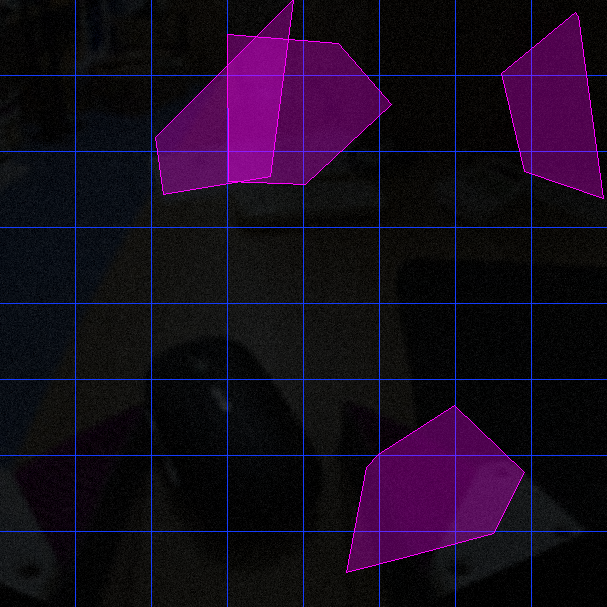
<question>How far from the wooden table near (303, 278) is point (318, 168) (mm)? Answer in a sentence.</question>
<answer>In the real scene, point (318, 168) and the wooden table near (303, 278) are separated by 158 millimetres, point to point.</answer>
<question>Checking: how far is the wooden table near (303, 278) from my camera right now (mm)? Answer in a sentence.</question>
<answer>In this image, the depth of the wooden table near (303, 278) is roughly 288 millimetres.</answer>
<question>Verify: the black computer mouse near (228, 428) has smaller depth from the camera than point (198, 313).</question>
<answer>yes</answer>
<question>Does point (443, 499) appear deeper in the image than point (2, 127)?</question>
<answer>no</answer>
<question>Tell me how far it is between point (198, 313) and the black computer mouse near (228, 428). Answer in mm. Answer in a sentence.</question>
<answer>The Euclidean distance from point (198, 313) to the black computer mouse near (228, 428) measures 106 millimetres.</answer>
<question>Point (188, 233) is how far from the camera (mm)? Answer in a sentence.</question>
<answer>The distance between the lens and point (188, 233) is 313 millimetres.</answer>
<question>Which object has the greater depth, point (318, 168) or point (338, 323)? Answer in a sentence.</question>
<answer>In this photo, of point (318, 168) and point (338, 323), the more distant one is point (318, 168).</answer>
